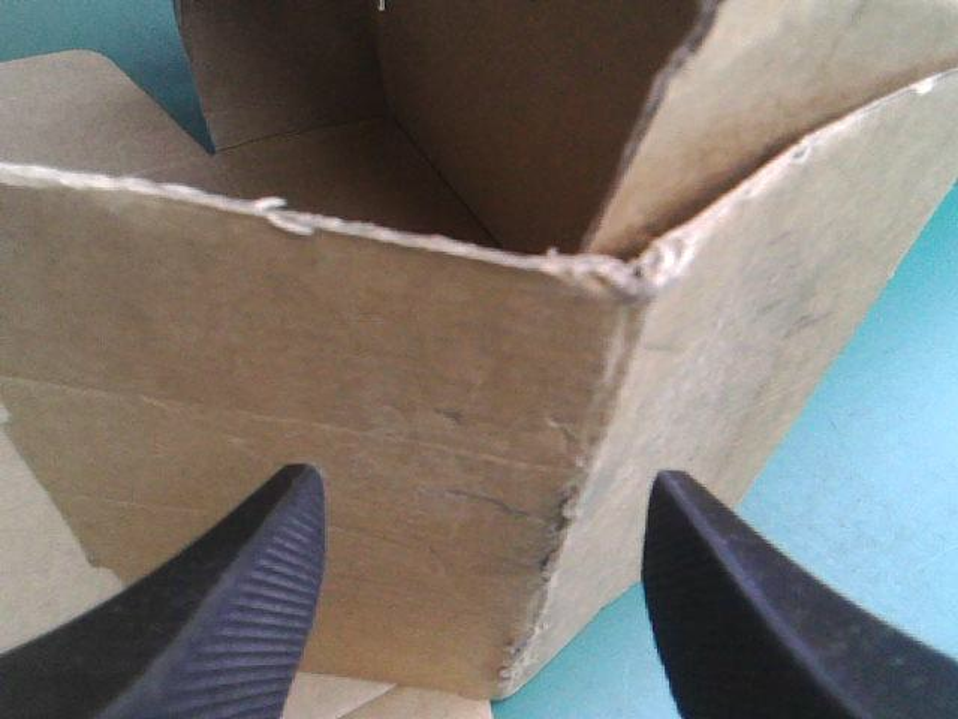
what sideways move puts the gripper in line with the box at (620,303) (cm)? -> Right by 1.7 cm
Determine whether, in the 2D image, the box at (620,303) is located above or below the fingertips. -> Above
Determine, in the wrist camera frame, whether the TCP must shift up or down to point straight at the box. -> Up
